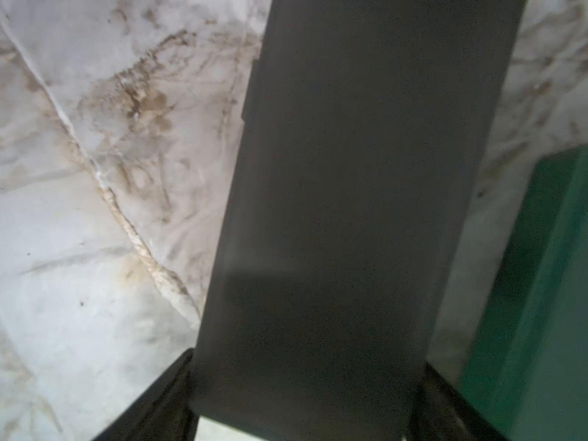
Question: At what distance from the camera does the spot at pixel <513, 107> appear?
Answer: 8.7 cm

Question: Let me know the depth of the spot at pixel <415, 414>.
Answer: 7.5 cm

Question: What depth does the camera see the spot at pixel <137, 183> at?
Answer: 11.0 cm

